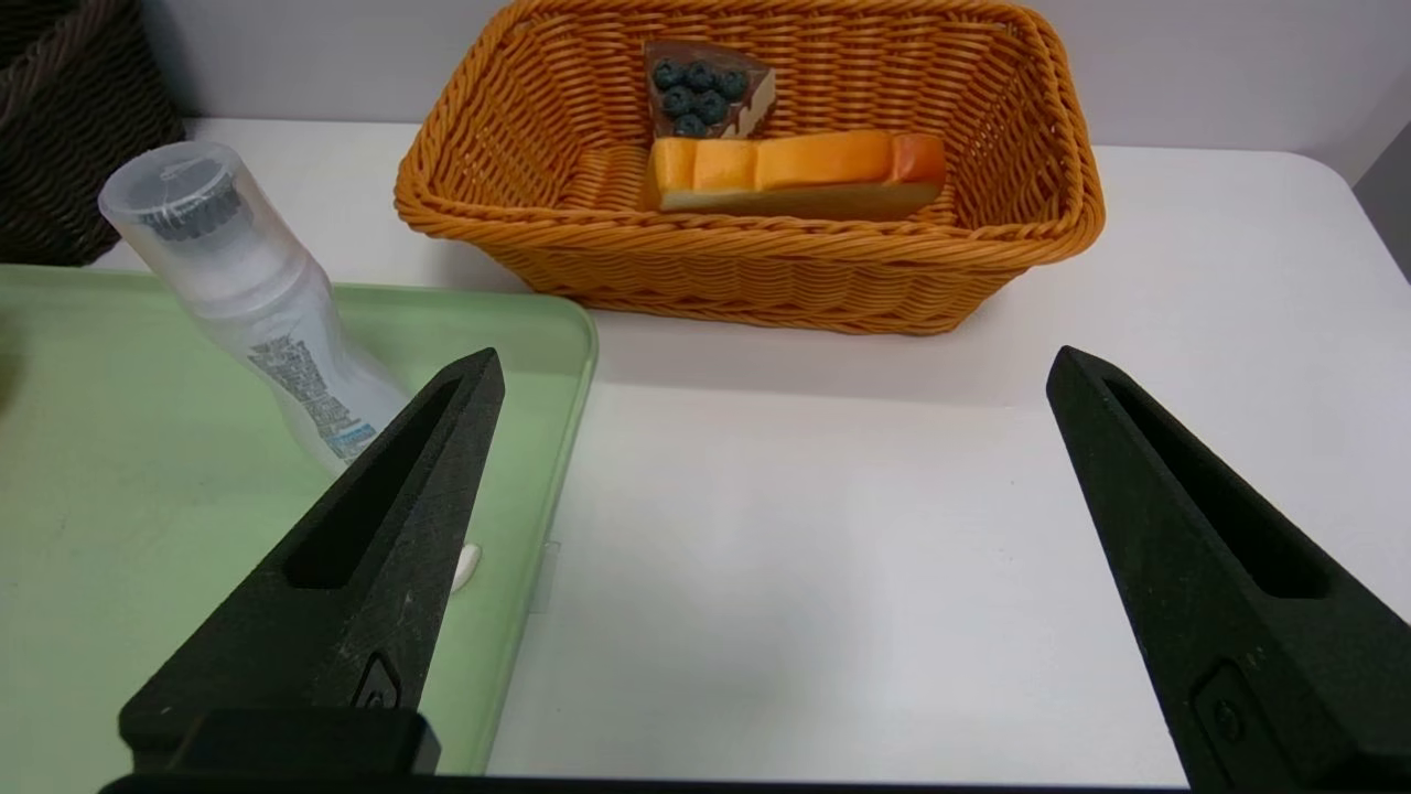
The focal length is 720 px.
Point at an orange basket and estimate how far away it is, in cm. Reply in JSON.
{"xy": [948, 67], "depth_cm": 39.5}
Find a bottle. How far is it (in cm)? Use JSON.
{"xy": [183, 202], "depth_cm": 19.9}
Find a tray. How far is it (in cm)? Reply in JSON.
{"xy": [159, 475], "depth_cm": 32.8}
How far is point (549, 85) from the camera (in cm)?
41.3
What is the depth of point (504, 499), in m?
0.312
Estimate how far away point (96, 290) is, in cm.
39.9
